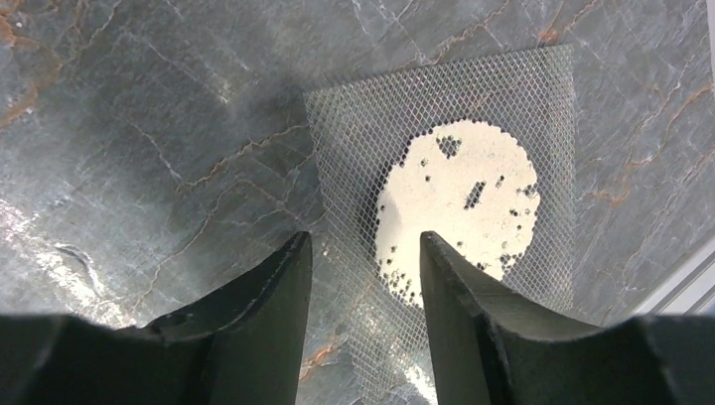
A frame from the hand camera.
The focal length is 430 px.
3D dist the surface at x=690, y=3 to the surface at x=56, y=19 - 26.5 centimetres
camera depth of the surface at x=56, y=19 - 11.2 centimetres
the surface at x=355, y=195 distance from the surface at x=239, y=232 - 4.3 centimetres
the surface at x=99, y=150 camera range - 12.5 centimetres
the surface at x=690, y=3 z distance from camera - 20.3 centimetres
depth at the surface at x=68, y=253 - 13.0 centimetres
distance from the surface at x=291, y=209 to the surface at x=99, y=150 - 6.1 centimetres
